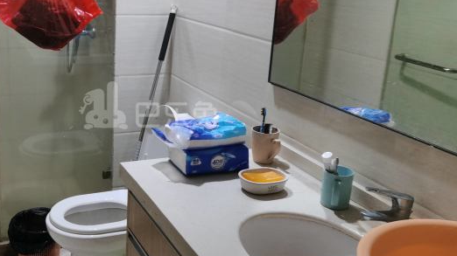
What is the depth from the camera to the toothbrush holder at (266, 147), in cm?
175.6
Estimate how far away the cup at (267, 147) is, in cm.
175.6
